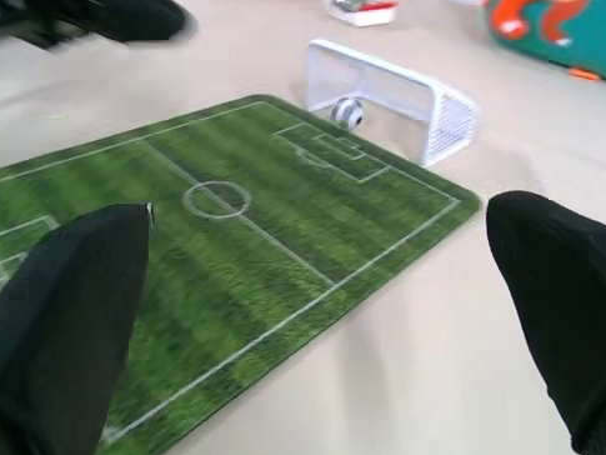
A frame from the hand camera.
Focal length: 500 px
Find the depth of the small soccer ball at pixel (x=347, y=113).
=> 14.7 inches
